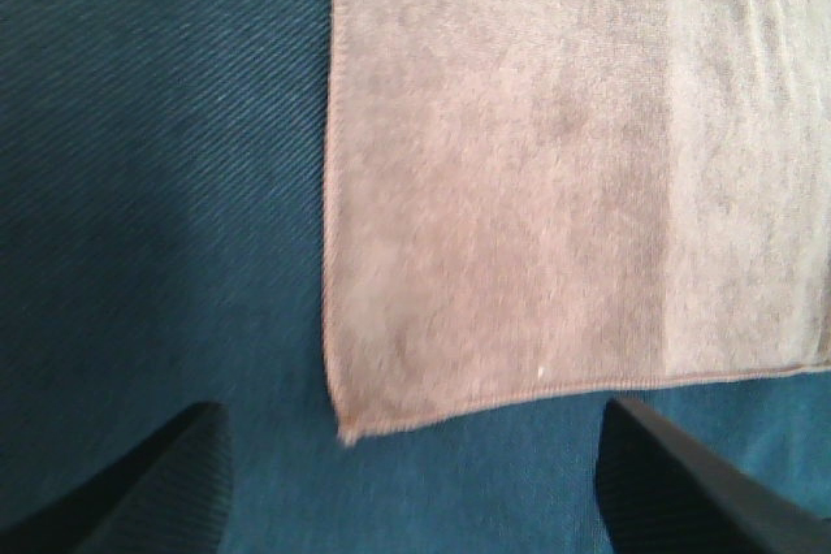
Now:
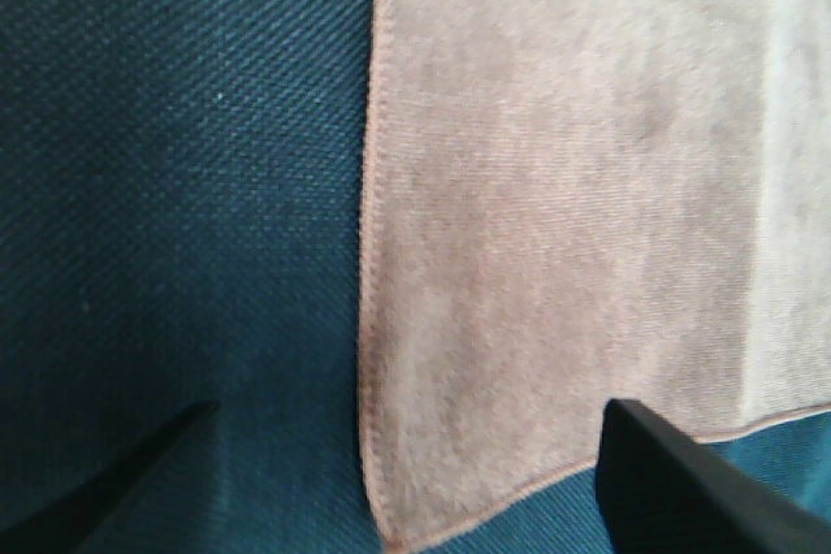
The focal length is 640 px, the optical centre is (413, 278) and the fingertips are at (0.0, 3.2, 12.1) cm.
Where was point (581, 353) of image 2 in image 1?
[513, 303]
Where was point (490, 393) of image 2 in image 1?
[433, 325]
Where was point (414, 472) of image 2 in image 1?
[367, 375]
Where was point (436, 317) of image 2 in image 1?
[385, 264]
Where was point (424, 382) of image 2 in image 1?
[376, 310]
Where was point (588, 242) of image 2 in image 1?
[514, 214]
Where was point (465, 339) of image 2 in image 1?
[410, 283]
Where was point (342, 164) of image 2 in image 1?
[309, 148]
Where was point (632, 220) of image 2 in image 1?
[553, 199]
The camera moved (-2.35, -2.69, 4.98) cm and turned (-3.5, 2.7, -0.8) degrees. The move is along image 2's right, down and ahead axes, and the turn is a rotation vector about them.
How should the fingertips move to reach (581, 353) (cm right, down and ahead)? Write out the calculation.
In image 1: (513, 303)
Lens distortion: small
Corrected for the turn = (513, 303) rotated by (3.5, -2.7, 0.8) degrees = (482, 265)
Parallax in x = 482 - 581 = -99 px
Pixels from centre = 482 - 413 = 69 px
Depth = (focal length * move right - pixels from centre * move ahead) / parallax = (640 * (-2.35) - 69 * 4.98) / (-99) = (-1504 - 343.62) / (-99) = -1847.62 / (-99) = 18.7 cm
Right of the camera = (x - centre x) * depth / focal length = (581 - 413) * 18.7 / 640 = 4.9 cm
Down from the camera = (y - centre y) * depth / focal length = (353 - 278) * 18.7 / 640 = 2.2 cm
Offset = (right, down, depth) - fingertips = (4.9, 2.2, 18.7) - (0.0, 3.2, 12.1) = (4.9, -1.0, 6.6) cm
If I closed now, would that point be between the fingertips? no
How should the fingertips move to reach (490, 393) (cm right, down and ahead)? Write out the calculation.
In image 1: (433, 325)
Lens distortion: small
Corrected for the turn = (433, 325) rotated by (3.5, -2.7, 0.8) degrees = (402, 286)
Parallax in y = 286 - 393 = -107 px
Pixels from centre = 286 - 278 = 8 px
Depth = (focal length * move down - pixels from centre * move ahead) / parallax = (640 * (-2.69) - 8 * 4.98) / (-107) = (-1721.6 - 39.84) / (-107) = -1761.44 / (-107) = 16.5 cm
Right of the camera = (x - centre x) * depth / focal length = (490 - 413) * 16.5 / 640 = 2.0 cm
Down from the camera = (y - centre y) * depth / focal length = (393 - 278) * 16.5 / 640 = 3.0 cm
Offset = (right, down, depth) - fingertips = (2.0, 3.0, 16.5) - (0.0, 3.2, 12.1) = (2.0, -0.2, 4.4) cm
If I closed now, would that point be between the fingertips? no
